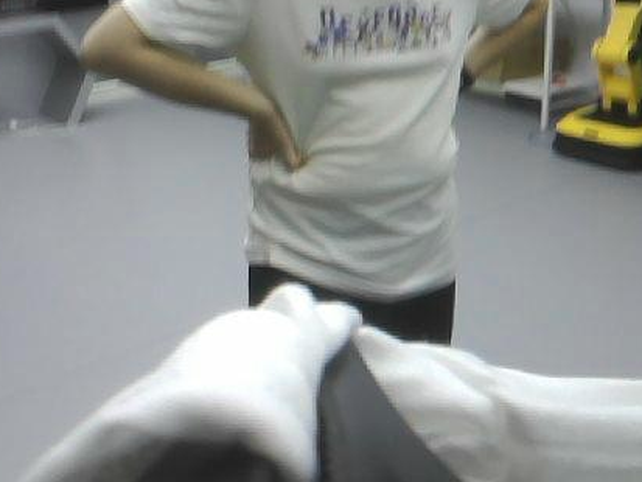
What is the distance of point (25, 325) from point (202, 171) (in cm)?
154.5

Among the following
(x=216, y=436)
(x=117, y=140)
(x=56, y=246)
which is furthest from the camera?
(x=117, y=140)

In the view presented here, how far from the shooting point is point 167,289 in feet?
9.907

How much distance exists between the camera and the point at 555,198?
362.0cm

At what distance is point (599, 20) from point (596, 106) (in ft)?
1.823

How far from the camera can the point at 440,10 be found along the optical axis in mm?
1089

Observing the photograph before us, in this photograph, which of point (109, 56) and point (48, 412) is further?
point (48, 412)

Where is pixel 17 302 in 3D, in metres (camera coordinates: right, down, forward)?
(-1.172, 0.236, 2.982)

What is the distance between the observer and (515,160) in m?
4.083

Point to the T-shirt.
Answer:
[580, 447]

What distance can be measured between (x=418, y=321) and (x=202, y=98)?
527mm

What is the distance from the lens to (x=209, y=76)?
1059 millimetres

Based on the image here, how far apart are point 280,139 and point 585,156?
3280 millimetres

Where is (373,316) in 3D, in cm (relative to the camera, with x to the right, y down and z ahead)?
(8.6, 12.2, 127.1)

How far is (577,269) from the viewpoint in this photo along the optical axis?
9.852 feet

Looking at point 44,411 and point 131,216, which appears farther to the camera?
point 131,216

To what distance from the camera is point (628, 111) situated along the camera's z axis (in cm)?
406.9

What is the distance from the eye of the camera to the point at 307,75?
106.2cm
